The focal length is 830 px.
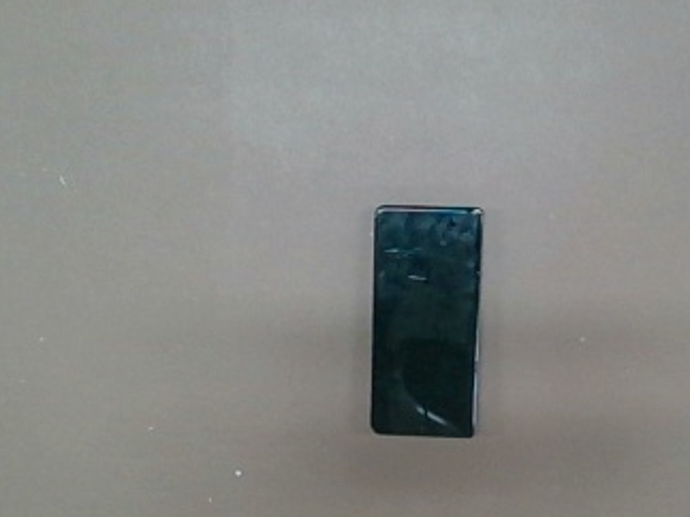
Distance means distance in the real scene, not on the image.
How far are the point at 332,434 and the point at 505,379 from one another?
5.00 inches

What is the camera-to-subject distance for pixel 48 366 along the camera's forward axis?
596mm

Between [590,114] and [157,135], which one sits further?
[157,135]

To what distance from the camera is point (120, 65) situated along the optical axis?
1.863 ft

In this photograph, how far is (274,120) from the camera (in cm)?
56.0

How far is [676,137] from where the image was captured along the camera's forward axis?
1.739ft

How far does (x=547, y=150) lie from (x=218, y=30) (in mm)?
229

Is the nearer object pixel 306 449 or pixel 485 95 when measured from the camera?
pixel 485 95

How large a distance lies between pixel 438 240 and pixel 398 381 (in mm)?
100

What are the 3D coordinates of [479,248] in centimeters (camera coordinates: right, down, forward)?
(9.0, -0.6, 54.6)

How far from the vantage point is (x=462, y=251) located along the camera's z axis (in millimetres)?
546

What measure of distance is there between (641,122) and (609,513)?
0.889ft

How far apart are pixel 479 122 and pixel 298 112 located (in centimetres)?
12.0

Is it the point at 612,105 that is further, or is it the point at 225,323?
the point at 225,323

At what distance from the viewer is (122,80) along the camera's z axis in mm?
569

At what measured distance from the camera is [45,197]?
0.58m

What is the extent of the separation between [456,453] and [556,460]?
0.231 ft

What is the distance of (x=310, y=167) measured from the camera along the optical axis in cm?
56.0

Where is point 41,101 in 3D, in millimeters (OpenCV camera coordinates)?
(-200, -104, 576)

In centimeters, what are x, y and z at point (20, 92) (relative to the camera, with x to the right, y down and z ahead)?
(-21.4, -10.9, 57.8)

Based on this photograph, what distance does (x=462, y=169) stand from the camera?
21.60 inches
